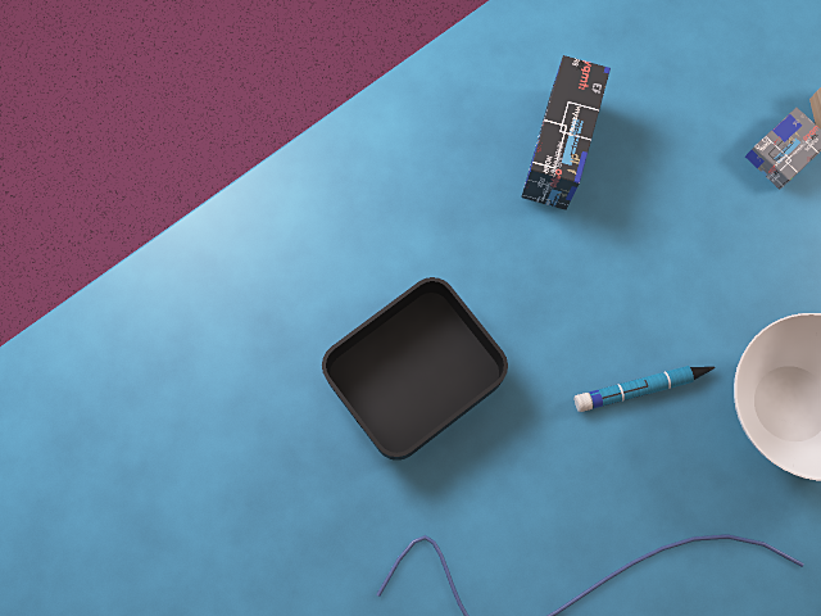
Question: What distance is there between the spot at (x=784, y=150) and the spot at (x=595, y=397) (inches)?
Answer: approx. 11.1 inches

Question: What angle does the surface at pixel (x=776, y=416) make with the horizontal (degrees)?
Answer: approx. 0°

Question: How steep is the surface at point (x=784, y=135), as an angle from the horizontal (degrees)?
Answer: approx. 0°

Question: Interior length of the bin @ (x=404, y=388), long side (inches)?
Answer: approx. 4.9 inches

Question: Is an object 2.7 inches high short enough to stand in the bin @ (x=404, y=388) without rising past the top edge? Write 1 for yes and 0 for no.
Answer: 0

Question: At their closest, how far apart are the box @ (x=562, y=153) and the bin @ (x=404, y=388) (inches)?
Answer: approx. 4.5 inches

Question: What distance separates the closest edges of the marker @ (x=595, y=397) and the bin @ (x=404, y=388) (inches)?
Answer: approx. 2.5 inches

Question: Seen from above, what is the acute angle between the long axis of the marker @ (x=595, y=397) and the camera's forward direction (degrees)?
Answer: approx. 75°

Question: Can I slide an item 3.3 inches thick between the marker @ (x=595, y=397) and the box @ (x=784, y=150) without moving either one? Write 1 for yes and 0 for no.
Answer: 1

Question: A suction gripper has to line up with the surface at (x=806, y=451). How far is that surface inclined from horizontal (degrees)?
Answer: approx. 50°

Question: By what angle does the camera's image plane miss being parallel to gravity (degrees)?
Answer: approx. 77°

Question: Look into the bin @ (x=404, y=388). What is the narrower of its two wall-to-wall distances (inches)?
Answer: approx. 4.0 inches

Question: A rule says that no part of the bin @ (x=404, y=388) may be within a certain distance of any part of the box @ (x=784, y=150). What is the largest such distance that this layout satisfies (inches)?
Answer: approx. 11.8 inches

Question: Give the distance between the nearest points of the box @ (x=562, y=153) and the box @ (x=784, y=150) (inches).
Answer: approx. 5.7 inches

